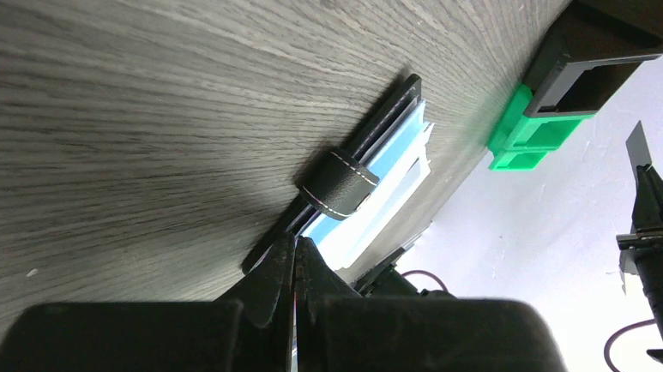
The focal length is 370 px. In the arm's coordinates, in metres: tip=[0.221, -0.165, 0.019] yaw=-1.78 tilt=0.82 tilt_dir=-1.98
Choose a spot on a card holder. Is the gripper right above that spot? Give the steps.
Card holder: at (382, 153)
Going straight down, the gripper lands at: (280, 227)
Error right in the image ≈ 0.046 m
Error up in the image ≈ 0.017 m
Image right, in the arm's axes = (cos(yaw), sin(yaw)) = (cos(-1.78), sin(-1.78)) = (-0.208, -0.978)
Image up, in the arm's axes = (-sin(yaw), cos(yaw)) = (0.978, -0.208)
Move = error right * image right + error up * image up = 0.046 * (-0.208, -0.978) + 0.017 * (0.978, -0.208) = (0.007, -0.049) m
New position = tip + move = (0.221, -0.165) + (0.007, -0.049) = (0.228, -0.214) m
Distance to move = sqrt(0.007^2 + (-0.049)^2) = 0.049 m
Lined up (within 0.02 m)? 0.049 >= 0.02, so no
